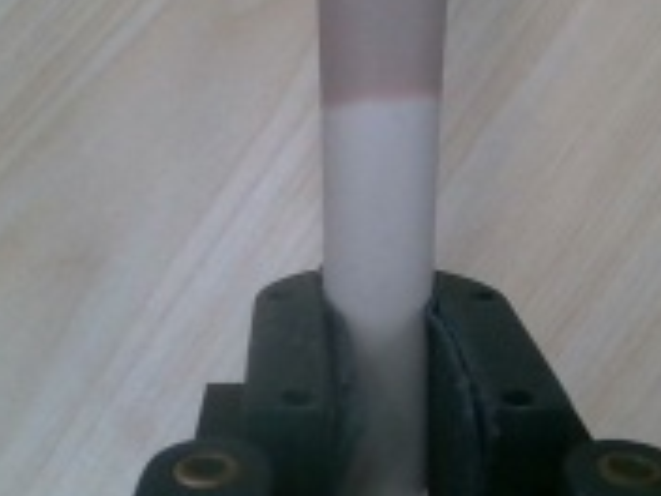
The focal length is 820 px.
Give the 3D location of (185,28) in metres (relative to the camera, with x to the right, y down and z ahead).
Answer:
(-0.032, -0.048, 0.180)

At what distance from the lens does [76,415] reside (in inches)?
6.10

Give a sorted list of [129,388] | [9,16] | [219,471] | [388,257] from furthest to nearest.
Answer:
[9,16]
[129,388]
[388,257]
[219,471]

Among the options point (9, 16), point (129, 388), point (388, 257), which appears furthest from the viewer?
point (9, 16)

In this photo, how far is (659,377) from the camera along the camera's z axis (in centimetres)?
16.1

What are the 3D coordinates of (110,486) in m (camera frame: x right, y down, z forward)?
(-0.042, 0.045, 0.151)

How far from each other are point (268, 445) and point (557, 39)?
137 millimetres

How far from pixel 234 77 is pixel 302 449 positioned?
0.390 feet

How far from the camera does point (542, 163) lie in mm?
174

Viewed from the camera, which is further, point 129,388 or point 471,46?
point 471,46

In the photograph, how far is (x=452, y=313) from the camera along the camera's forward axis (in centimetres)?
9.3

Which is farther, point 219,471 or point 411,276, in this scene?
point 411,276

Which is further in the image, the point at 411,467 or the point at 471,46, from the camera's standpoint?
the point at 471,46

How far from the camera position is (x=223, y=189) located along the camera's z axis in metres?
0.17

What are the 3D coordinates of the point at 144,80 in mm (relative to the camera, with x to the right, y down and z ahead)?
(-40, -36, 176)

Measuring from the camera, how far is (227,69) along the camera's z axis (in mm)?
178

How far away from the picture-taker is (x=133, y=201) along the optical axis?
0.552ft

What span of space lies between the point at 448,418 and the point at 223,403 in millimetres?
24

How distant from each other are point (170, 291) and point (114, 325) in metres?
0.01

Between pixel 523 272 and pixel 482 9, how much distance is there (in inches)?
2.38

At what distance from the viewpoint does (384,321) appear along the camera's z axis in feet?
0.30

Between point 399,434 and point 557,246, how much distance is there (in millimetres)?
88

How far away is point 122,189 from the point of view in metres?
0.17
